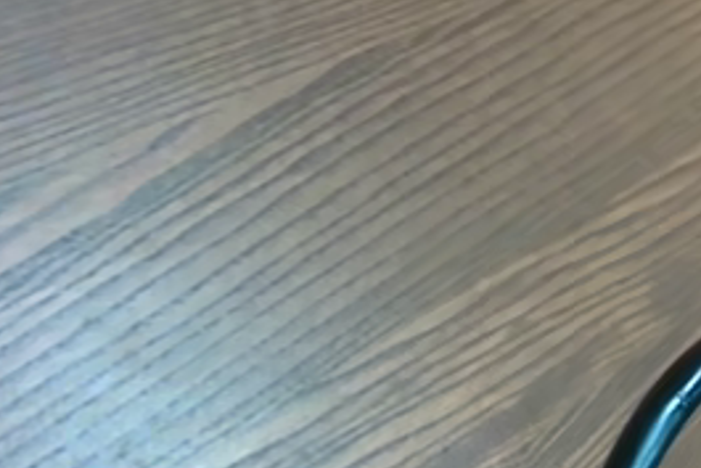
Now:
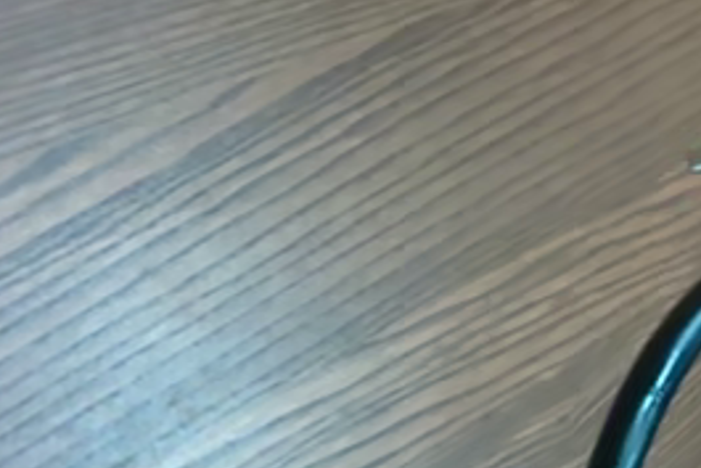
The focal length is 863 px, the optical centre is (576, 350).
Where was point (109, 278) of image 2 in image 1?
[49, 331]
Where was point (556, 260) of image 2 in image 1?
[511, 287]
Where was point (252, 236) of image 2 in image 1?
[197, 280]
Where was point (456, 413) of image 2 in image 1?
[415, 449]
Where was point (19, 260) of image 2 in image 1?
out of view
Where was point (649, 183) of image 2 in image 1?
[600, 205]
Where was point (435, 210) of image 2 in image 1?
[384, 243]
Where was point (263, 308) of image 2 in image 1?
[211, 352]
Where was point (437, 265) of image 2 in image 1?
[389, 299]
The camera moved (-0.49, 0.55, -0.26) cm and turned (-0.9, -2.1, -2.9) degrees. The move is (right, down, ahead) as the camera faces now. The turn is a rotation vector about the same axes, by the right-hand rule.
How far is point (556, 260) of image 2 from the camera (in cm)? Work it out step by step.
Same point in image 1: (511, 287)
Lens distortion: small
Corrected for the turn = (511, 287) rotated by (0.9, 2.1, 2.9) degrees = (546, 271)
Shift in y = 271 - 260 = 11 px
Pixels from centre = 271 - 350 = -79 px
Depth = (focal length × move down - pixels from centre × move ahead) / shift = (863 × 0.55 - (-79) × (-0.26)) / 11 = (474.65 - 20.54) / 11 = 454.11 / 11 = 41.3 cm
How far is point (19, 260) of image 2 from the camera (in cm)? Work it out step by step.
Same point in image 1: out of view, so can't triangulate
Depth by eye ≈ 30.3 cm
